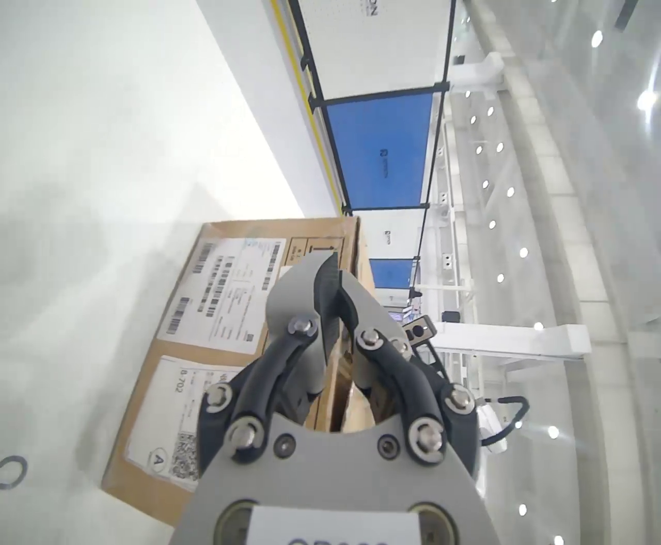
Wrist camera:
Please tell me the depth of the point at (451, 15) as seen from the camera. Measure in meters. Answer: 1.476 m.
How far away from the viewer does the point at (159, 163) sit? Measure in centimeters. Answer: 20.2 cm.
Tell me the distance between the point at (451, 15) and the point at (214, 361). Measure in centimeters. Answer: 233.3 cm.
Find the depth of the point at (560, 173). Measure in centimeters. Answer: 427.4 cm.
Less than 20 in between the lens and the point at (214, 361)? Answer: Yes.
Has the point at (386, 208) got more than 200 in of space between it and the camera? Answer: No.
